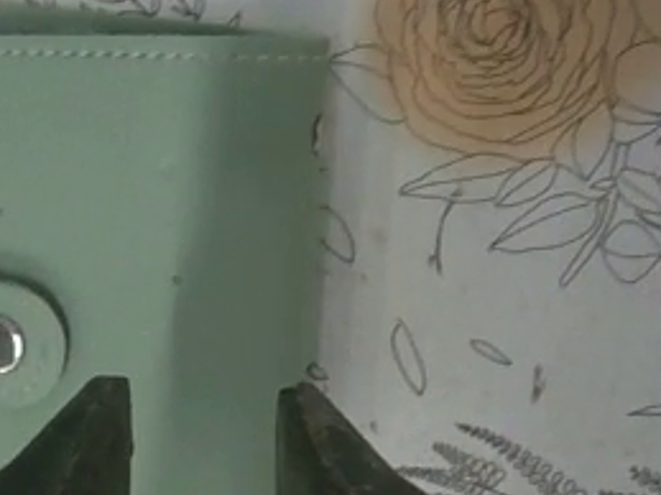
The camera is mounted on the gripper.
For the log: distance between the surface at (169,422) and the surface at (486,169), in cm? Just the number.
6.7
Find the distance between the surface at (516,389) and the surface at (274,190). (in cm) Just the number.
5.2
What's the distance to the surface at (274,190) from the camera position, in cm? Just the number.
18.0
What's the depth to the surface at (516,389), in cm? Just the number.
18.8
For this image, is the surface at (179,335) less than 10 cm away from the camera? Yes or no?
no
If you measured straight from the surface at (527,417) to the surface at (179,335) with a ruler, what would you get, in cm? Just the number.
6.0
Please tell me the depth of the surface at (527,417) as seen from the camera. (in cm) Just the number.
18.9
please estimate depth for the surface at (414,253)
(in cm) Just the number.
18.8
